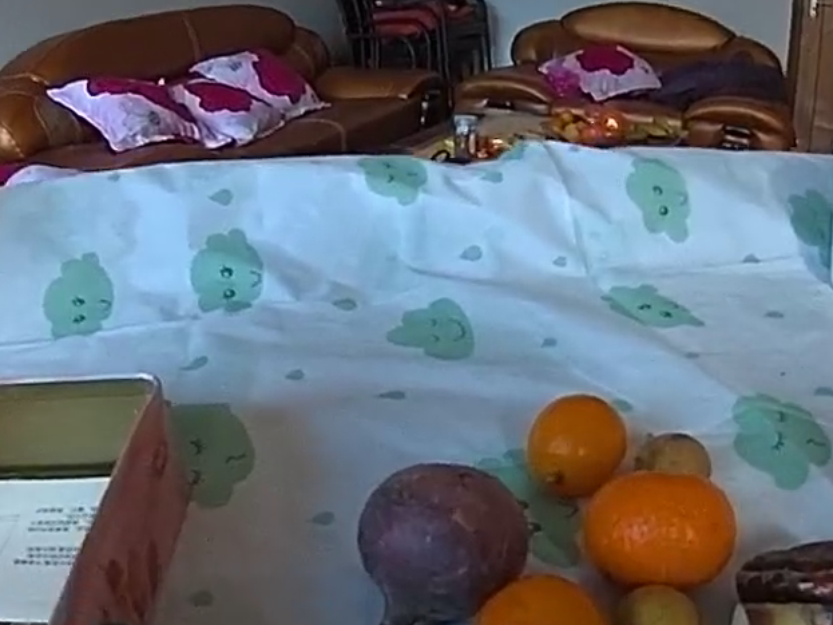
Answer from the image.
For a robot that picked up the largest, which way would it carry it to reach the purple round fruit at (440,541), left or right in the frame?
Left.
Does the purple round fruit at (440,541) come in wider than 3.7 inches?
No.
